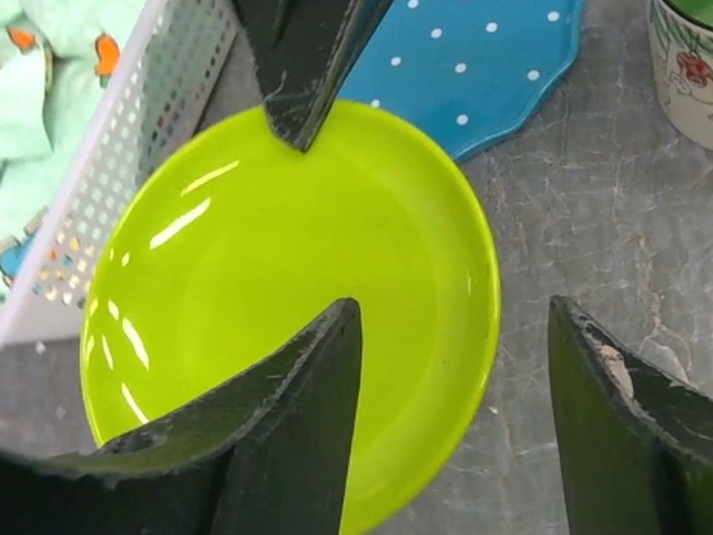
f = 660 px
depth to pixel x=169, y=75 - 449 mm
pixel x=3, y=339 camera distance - 377 mm
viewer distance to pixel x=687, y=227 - 330 mm
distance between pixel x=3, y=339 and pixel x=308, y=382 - 326 mm
